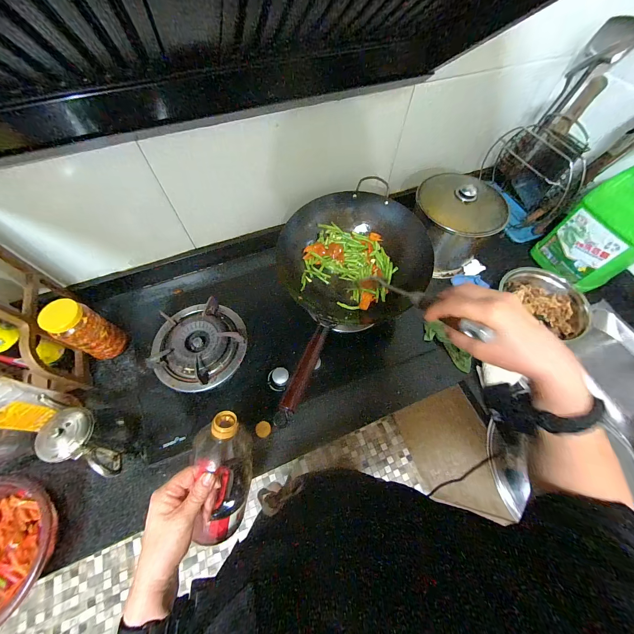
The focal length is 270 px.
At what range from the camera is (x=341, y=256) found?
687 millimetres

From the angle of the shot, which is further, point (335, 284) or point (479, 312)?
point (335, 284)

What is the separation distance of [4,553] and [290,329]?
63.9cm

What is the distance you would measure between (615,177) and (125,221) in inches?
50.83

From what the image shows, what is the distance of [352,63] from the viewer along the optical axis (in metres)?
0.589

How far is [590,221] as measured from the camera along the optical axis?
0.663 m

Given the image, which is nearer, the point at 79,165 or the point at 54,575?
the point at 79,165

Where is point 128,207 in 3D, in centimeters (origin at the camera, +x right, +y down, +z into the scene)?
(-57.3, -33.3, 81.8)

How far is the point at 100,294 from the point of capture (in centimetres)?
68.0

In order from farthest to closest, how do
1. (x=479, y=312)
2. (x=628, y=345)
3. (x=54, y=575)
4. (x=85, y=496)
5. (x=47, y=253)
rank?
1. (x=54, y=575)
2. (x=628, y=345)
3. (x=47, y=253)
4. (x=85, y=496)
5. (x=479, y=312)

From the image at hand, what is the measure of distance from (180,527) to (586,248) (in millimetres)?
1013

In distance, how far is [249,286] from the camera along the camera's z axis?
73.7 cm

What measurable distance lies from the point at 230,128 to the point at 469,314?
0.598 meters

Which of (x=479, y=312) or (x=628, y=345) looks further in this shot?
(x=628, y=345)

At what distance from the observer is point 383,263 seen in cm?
68.3

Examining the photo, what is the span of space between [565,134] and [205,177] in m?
0.913

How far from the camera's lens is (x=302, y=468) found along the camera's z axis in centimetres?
122.2

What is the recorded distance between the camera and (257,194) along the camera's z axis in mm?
714

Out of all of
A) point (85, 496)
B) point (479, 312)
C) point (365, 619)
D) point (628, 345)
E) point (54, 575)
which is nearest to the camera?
point (479, 312)

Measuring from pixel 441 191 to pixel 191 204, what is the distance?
0.616m

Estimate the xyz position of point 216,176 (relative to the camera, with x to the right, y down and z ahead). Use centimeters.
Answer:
(-23.7, -33.1, 63.4)

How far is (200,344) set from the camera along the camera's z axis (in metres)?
0.649

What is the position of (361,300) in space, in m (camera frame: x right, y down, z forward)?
(0.105, -0.038, 0.645)
